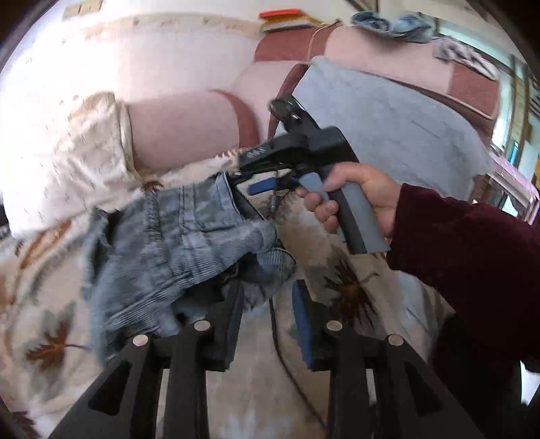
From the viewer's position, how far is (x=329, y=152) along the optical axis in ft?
0.602

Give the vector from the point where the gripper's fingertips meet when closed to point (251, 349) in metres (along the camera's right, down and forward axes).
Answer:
(-0.014, 0.075, 0.042)

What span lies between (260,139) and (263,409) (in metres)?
0.754

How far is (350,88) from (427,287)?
0.546 m

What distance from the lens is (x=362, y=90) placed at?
439mm

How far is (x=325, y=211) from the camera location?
0.655 feet

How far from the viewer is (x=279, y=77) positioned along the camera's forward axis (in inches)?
24.43

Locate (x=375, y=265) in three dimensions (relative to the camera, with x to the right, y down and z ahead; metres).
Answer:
(0.157, 0.048, 0.267)

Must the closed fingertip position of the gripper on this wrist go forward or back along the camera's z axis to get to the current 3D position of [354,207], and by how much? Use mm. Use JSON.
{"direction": "forward", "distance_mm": 52}

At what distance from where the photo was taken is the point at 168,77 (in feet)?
1.879

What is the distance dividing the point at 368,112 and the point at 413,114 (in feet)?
0.420

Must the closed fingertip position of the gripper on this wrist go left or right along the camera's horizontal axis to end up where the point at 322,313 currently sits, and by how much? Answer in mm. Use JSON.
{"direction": "right", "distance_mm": 26}

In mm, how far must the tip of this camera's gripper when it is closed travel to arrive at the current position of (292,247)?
164

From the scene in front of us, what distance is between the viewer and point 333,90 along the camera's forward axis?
1.608 ft

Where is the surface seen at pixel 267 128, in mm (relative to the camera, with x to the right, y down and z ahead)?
(3, -374, 686)

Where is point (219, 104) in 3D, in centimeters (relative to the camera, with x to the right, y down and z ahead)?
(-15.2, -41.1, 56.5)

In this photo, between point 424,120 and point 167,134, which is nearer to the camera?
point 424,120

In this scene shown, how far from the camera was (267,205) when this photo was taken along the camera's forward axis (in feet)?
1.220

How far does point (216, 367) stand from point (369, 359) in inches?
2.30

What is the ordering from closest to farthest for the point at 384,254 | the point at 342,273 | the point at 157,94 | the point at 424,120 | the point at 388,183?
the point at 388,183 < the point at 342,273 < the point at 384,254 < the point at 424,120 < the point at 157,94

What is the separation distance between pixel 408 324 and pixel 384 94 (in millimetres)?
551

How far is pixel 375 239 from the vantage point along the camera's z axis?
17.1 centimetres

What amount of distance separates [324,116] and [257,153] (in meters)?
0.445

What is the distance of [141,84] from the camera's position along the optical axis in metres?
0.520

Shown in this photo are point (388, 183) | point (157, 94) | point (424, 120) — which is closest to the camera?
point (388, 183)

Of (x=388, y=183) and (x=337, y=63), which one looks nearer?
(x=388, y=183)
